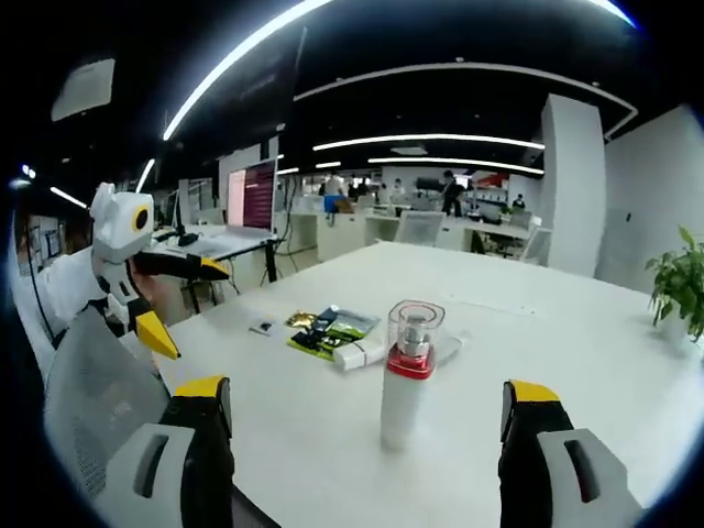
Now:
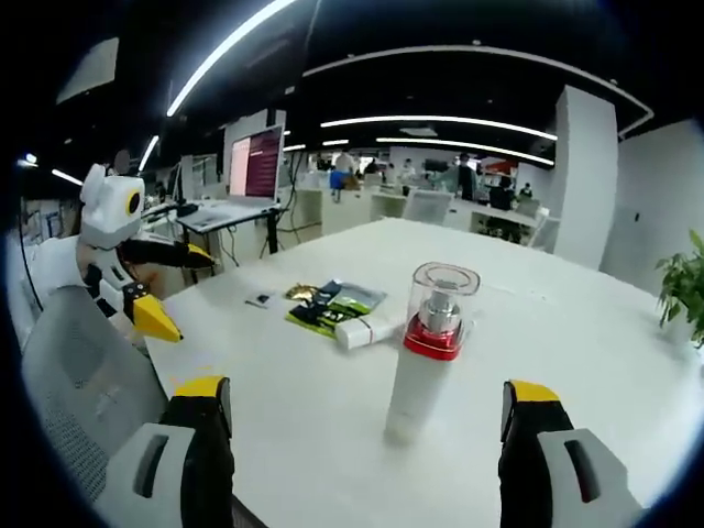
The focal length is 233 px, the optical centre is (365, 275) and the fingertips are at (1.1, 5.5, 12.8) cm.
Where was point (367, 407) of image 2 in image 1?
[362, 421]
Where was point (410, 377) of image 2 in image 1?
[395, 394]
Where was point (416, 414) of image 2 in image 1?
[403, 425]
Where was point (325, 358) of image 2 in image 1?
[323, 379]
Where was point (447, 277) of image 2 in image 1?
[417, 313]
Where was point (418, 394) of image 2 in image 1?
[402, 408]
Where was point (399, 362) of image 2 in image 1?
[385, 382]
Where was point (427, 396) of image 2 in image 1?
[410, 410]
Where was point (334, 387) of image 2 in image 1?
[333, 404]
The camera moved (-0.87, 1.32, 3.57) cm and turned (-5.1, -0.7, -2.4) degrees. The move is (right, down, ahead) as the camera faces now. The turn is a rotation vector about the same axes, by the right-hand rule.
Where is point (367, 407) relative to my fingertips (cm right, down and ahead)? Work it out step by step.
Match in image 1: (362, 421)
Lens distortion: too large to triangulate
Estimated depth ≈ 22.2 cm
Right of the camera ≈ 0.2 cm
Down from the camera ≈ 14.3 cm
Offset = (right, down, depth) - fingertips = (0.2, 14.3, 22.2) - (1.1, 5.5, 12.8) = (-0.9, 8.8, 9.4) cm
Would the fingertips close on that exact spot? no
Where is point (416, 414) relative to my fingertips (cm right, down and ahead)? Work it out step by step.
Match in image 1: (403, 425)
Lens distortion: too large to triangulate
Estimated depth ≈ 15.7 cm
Right of the camera ≈ 4.0 cm
Down from the camera ≈ 11.0 cm
Offset = (right, down, depth) - fingertips = (4.0, 11.0, 15.7) - (1.1, 5.5, 12.8) = (2.9, 5.5, 2.9) cm
Would the fingertips close on that exact spot? no
